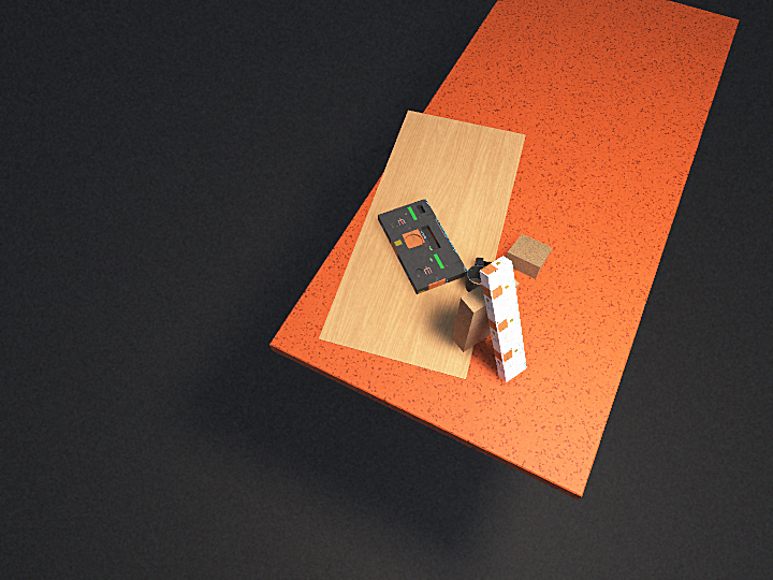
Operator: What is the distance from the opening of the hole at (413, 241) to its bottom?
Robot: 0.2 inches
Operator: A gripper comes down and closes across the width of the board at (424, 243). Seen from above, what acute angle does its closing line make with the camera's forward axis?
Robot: 67 deg
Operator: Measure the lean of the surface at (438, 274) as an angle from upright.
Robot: 89 deg
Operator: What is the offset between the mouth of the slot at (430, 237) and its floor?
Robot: 0.5 inches
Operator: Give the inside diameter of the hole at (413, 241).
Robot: 1.4 inches
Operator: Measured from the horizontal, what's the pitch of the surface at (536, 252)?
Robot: 27 deg
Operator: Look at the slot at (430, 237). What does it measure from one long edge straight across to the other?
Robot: 0.6 inches
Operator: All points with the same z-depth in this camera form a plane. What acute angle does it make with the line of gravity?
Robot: 60 deg
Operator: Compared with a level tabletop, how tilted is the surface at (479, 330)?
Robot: 90 deg
